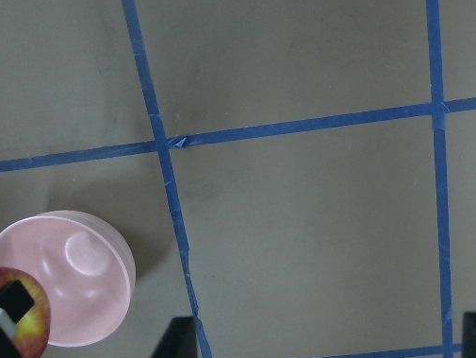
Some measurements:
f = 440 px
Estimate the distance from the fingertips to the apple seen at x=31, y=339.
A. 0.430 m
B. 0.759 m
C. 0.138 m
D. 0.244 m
D.

